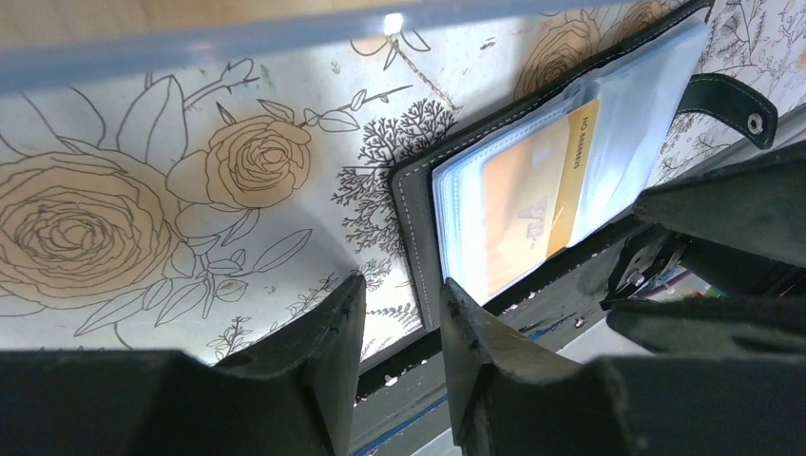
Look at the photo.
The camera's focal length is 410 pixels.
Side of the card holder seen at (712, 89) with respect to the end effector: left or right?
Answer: Right
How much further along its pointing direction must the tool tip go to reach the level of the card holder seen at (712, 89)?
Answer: 90 millimetres
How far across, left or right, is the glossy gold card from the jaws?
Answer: 50 millimetres right
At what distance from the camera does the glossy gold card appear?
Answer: 154 millimetres
